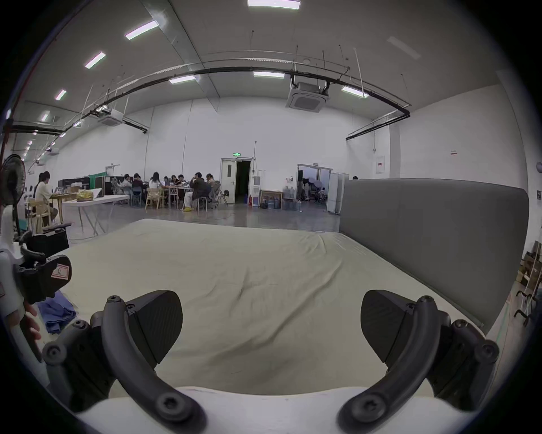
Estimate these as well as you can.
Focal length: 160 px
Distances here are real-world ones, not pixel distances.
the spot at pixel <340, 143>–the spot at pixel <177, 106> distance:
8.70 m.
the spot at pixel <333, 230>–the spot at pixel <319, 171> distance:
4.67 m.
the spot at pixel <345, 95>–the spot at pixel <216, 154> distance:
6.50 m.
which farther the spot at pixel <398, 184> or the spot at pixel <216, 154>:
The spot at pixel <216, 154>.
